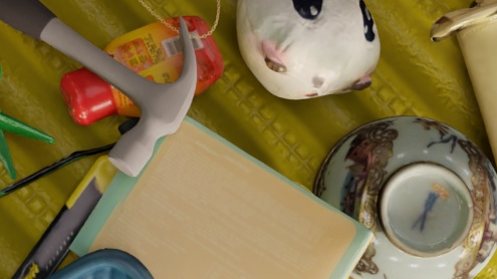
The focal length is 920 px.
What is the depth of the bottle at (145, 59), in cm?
77.6
